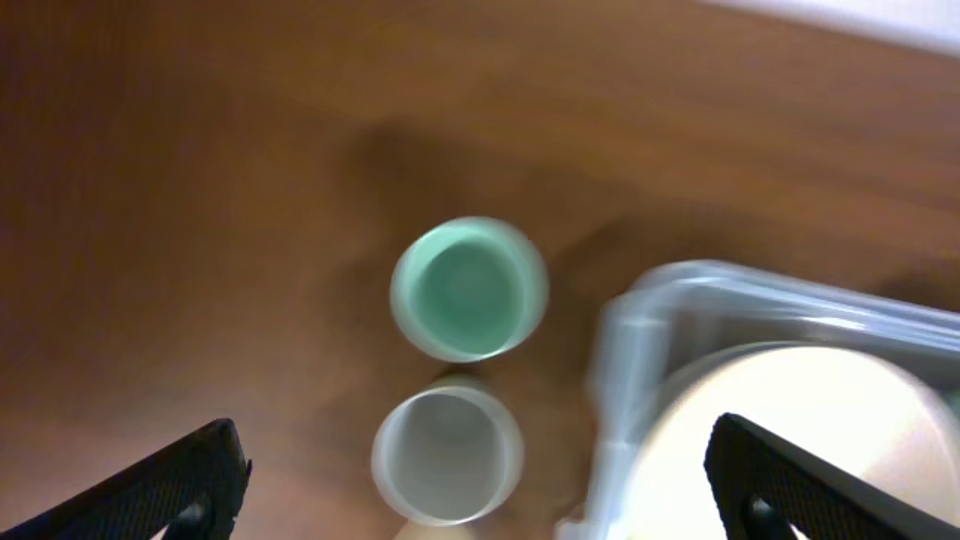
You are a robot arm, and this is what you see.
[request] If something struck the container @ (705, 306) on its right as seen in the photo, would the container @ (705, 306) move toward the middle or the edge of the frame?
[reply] the middle
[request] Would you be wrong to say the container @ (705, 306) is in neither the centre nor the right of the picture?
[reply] yes
